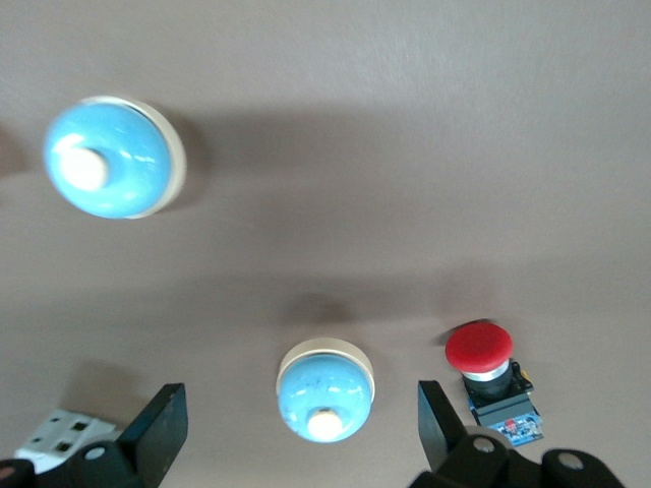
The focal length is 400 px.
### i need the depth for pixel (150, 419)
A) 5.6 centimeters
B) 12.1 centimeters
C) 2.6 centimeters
B

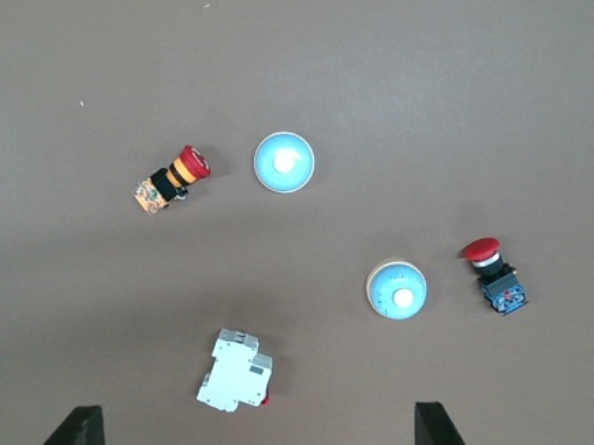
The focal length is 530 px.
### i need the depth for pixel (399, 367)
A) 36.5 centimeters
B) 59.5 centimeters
B

